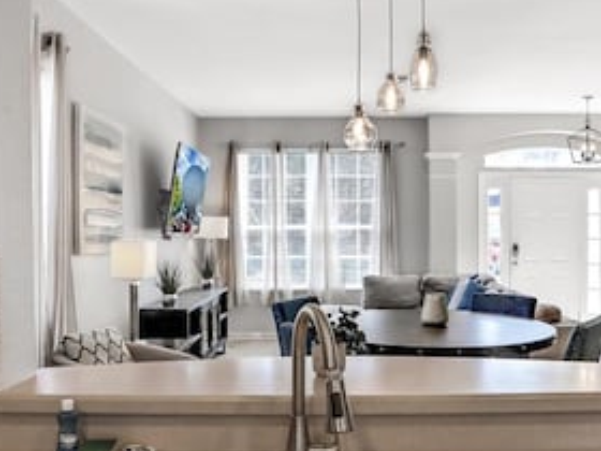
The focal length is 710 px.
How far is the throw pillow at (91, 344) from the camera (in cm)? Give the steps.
Opposite edges: (53, 352), (128, 346)
Real size ≈ 38.2 cm
Size in pixels = sqrt((128 - 53)^2 + (352 - 346)^2) = 75 px
Distance from the camera = focal length * real size / size in pixels = 710 * 38.2 / 75 = 361.6 cm
